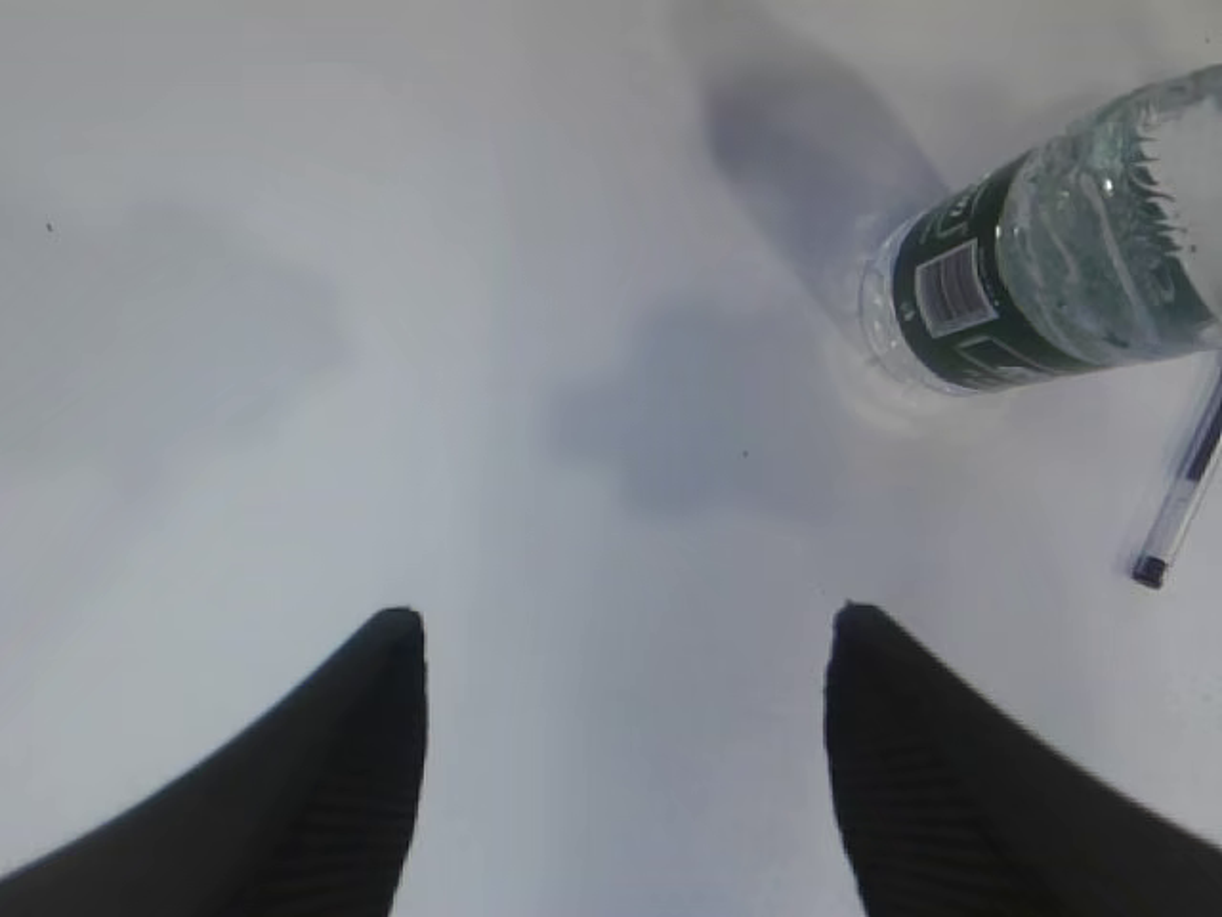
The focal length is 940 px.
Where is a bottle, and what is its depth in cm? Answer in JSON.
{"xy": [1075, 262], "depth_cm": 20.1}
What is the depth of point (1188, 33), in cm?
32.9
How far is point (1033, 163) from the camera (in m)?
0.216
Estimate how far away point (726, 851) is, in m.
0.279
